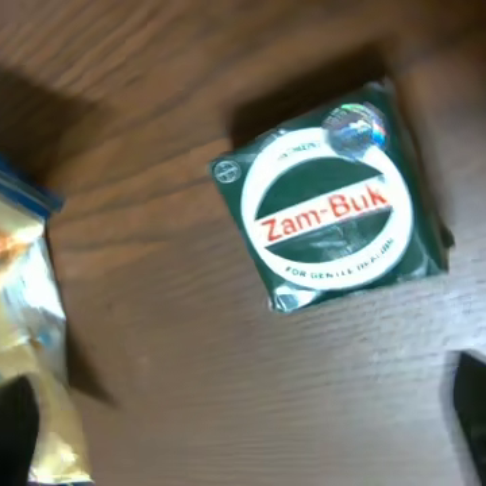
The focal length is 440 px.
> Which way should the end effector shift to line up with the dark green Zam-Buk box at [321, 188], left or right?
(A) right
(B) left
(A) right
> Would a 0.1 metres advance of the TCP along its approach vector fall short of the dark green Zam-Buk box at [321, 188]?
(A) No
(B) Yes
(A) No
